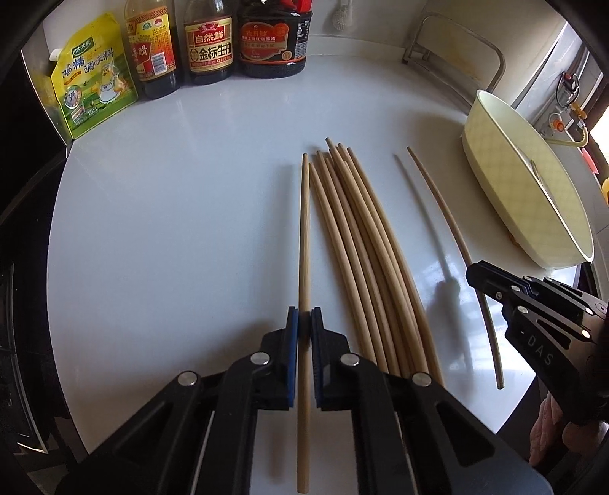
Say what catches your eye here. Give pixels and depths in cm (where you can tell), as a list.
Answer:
- yellow seasoning pouch [91,95]
- tub [494,178]: 17.7 cm
- metal rack [493,48]
- chopstick [303,236]: 14.8 cm

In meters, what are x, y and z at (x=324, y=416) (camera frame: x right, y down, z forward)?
(0.013, 0.098, 0.117)

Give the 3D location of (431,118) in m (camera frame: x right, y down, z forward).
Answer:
(0.186, -0.199, 0.260)

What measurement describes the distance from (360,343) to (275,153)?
6.50 inches

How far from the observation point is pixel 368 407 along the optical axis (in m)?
0.05

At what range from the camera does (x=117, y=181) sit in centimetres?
16.3

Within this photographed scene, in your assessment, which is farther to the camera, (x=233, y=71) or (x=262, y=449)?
(x=233, y=71)

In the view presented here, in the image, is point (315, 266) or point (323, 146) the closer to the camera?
point (315, 266)

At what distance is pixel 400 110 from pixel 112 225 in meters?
0.35

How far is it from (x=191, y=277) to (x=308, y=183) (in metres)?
0.11

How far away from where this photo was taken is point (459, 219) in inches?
7.44

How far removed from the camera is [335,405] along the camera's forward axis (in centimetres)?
6.5

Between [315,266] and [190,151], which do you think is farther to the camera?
[190,151]

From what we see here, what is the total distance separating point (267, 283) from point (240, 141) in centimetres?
13.6

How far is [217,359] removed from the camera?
124mm

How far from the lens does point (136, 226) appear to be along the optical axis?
0.15m

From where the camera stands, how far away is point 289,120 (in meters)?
0.21

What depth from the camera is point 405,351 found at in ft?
0.43
